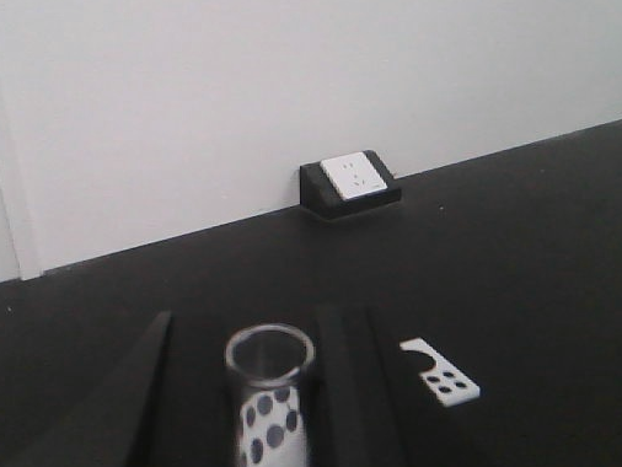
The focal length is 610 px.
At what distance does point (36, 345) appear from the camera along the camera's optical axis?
2.183 ft

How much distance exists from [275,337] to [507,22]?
3.828 feet

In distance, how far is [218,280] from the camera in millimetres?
790

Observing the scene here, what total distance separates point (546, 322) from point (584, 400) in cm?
12.6

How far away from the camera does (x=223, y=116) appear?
89.9 centimetres

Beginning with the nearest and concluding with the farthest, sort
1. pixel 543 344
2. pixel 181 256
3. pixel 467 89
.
pixel 543 344
pixel 181 256
pixel 467 89

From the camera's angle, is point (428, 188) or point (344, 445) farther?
point (428, 188)

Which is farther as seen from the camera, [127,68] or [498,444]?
[127,68]

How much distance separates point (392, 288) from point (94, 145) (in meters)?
0.44

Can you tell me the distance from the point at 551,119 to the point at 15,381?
1.13 meters

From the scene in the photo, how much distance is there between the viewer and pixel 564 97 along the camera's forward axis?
4.266 feet

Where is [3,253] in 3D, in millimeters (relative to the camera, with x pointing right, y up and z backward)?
(-413, -28, -792)

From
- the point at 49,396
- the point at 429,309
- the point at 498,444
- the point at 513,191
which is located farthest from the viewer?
the point at 513,191

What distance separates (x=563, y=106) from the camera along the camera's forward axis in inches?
51.48

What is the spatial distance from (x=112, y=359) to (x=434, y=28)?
0.77 meters

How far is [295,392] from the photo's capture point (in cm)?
10.2

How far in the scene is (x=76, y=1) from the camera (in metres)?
0.73

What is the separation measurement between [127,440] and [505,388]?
1.823 ft

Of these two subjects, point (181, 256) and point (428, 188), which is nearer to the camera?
point (181, 256)

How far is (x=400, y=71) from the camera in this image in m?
1.05

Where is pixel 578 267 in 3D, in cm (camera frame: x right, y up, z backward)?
(33.4, -4.1, -79.4)

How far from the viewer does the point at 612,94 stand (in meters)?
1.38

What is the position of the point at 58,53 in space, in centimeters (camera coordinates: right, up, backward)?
(-32.2, 23.0, -74.3)
